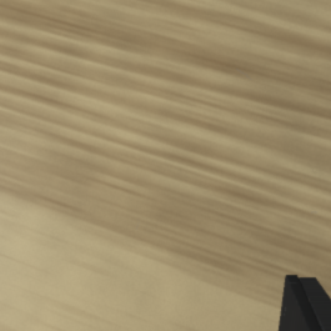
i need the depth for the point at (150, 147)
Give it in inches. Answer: The point at (150, 147) sits about 10.9 inches away.
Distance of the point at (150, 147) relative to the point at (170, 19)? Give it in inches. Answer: 2.6 inches or so.
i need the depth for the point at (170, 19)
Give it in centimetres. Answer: I'd estimate 29.0 centimetres.
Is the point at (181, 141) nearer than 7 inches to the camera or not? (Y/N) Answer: N.
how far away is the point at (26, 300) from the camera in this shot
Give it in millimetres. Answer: Roughly 267 millimetres.
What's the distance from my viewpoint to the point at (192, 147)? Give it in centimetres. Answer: Somewhere near 27.5 centimetres.
